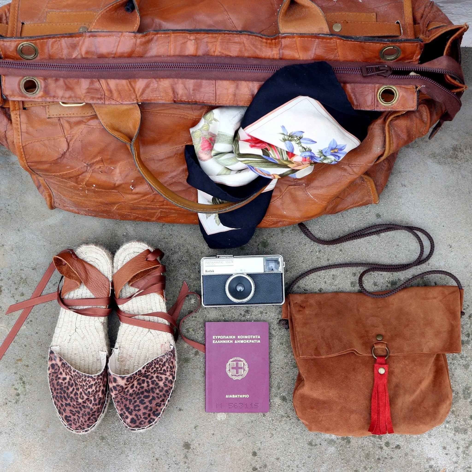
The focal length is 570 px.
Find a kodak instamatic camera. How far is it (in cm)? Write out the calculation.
Position in the image: (242, 281)
Edge pixels: (202, 281), (283, 280)
Size in the image = sqrt((283 - 202)^2 + (281 - 280)^2) = 81 px
Actual size: about 11.2 cm
Depth = focal length * actual size / size in the image = 570 * 11.2 / 81 = 78.8 cm
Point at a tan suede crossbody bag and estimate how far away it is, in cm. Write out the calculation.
Position in the image: (374, 350)
Edge pixels: (338, 435), (425, 231)
Size in the image = sqrt((425 - 338)^2 + (435 - 231)^2) = 222 px
Actual size: about 30.6 cm
Depth = focal length * actual size / size in the image = 570 * 30.6 / 222 = 78.6 cm
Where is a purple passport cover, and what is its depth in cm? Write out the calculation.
Position in the image: (237, 367)
Edge pixels: (237, 321), (237, 412)
Size in the image = 412 - 321 = 91 px
Actual size: about 13.1 cm
Depth = focal length * actual size / size in the image = 570 * 13.1 / 91 = 82.1 cm
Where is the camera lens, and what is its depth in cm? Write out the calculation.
Position in the image: (240, 288)
Edge pixels: (227, 296), (252, 279)
Size in the image = sqrt((252 - 227)^2 + (296 - 279)^2) = 30 px
Actual size: about 4.1 cm
Depth = focal length * actual size / size in the image = 570 * 4.1 / 30 = 77.9 cm
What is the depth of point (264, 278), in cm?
78.2
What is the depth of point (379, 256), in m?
0.824
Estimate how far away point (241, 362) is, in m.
0.817
